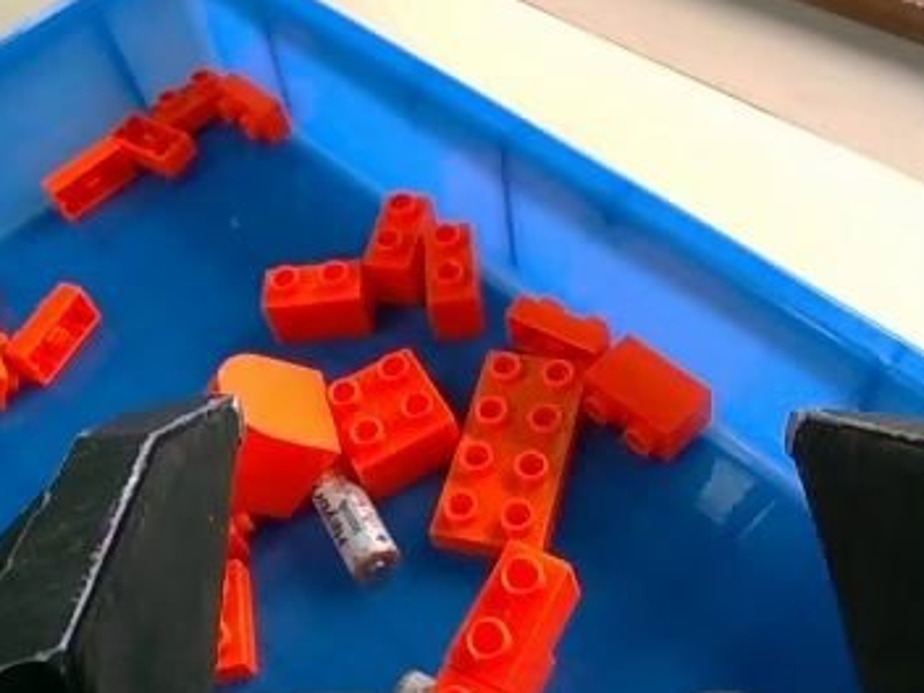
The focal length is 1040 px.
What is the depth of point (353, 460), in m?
0.255
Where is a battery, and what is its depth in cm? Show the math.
Position in the image: (363, 542)
Edges: (326, 475), (382, 576)
Size in the image = √((382 − 326)² + (576 − 475)²) = 115 px
Real size ≈ 2.9 cm
Depth = focal length × real size ÷ size in the image = 1040 × 2.9 ÷ 115 = 26.2 cm
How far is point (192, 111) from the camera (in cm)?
36.3
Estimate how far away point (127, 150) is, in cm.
35.3
